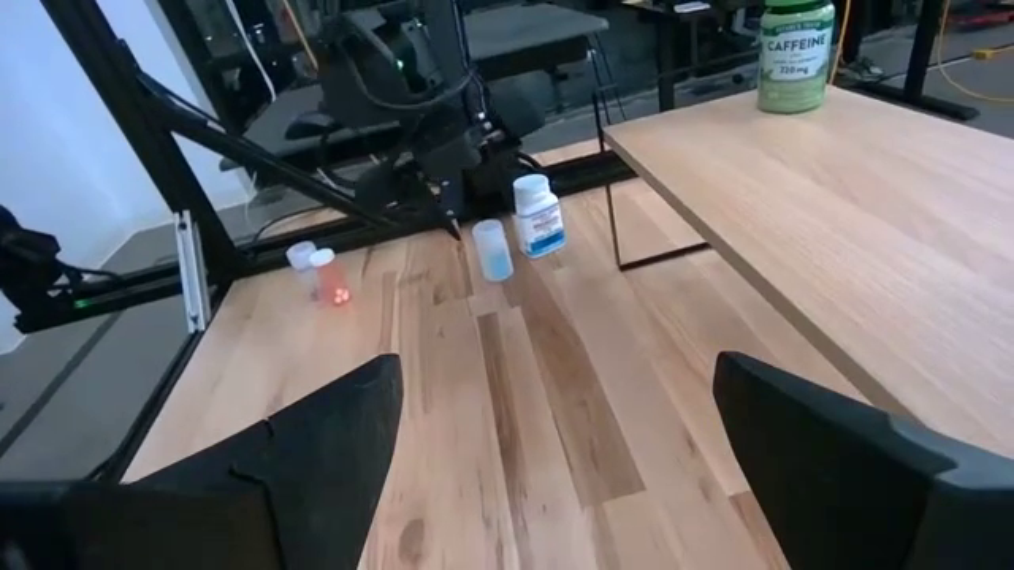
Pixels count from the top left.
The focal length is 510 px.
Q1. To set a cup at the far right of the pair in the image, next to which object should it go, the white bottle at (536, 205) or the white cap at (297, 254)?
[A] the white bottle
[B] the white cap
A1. [A]

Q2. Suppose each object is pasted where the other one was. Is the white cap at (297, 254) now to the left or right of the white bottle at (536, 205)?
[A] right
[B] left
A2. [A]

